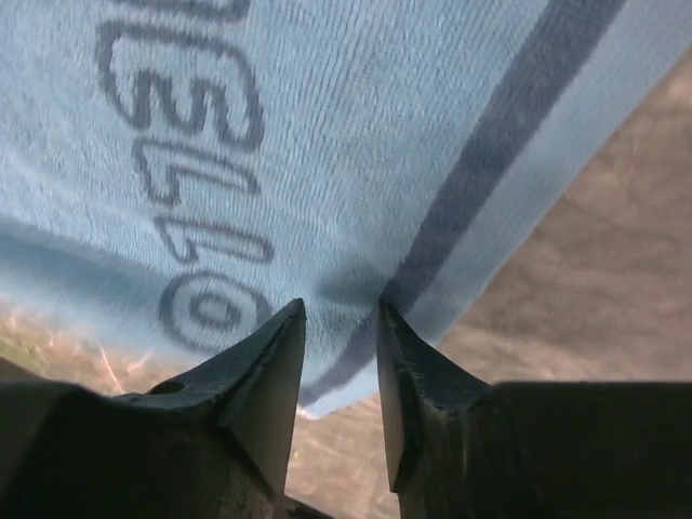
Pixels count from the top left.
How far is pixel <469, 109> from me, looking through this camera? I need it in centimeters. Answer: about 9.9 centimetres
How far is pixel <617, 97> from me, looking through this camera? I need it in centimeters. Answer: about 8.7 centimetres
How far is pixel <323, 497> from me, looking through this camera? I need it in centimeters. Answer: about 32.8 centimetres
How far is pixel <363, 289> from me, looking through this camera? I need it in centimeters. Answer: about 14.7 centimetres
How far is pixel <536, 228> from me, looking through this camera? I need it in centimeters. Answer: about 11.4 centimetres
